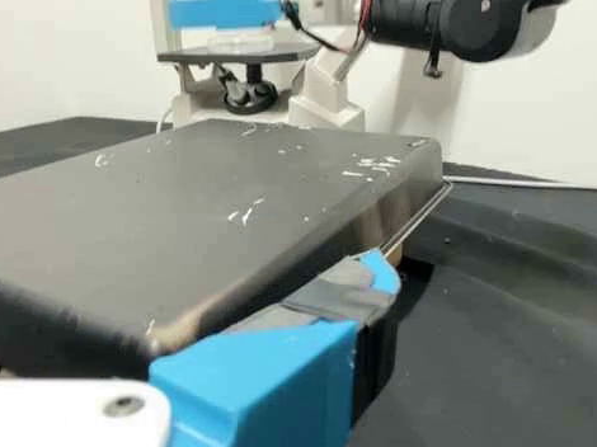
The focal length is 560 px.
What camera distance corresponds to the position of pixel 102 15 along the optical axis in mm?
1048

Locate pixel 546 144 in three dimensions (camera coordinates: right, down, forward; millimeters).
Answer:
(306, -98, 705)

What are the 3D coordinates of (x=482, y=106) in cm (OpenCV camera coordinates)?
(23.7, -15.2, 73.4)

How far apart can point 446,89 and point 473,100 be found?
3.9cm

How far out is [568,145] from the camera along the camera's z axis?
0.691 meters

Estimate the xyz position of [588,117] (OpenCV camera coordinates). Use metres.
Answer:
(0.339, -0.125, 0.670)

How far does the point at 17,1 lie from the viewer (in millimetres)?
1059

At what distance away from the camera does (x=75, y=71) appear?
112.0 centimetres

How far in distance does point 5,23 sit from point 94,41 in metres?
0.163

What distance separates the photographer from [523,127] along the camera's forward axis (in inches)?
28.13

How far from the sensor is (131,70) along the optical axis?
1.069 metres

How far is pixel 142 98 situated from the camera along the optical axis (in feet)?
3.549

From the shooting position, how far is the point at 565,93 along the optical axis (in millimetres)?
674

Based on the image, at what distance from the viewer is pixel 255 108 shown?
709mm
